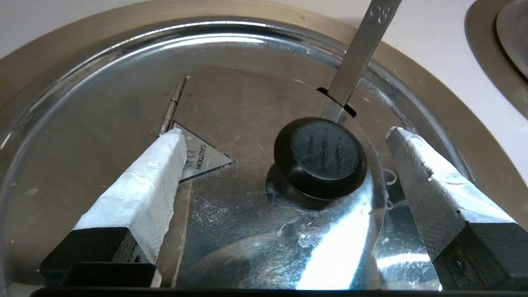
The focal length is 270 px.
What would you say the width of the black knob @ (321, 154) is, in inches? 1.8 in
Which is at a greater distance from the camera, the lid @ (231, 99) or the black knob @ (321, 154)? the lid
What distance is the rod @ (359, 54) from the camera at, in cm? 15.7 cm
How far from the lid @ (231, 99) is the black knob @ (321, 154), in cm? 7.3 cm
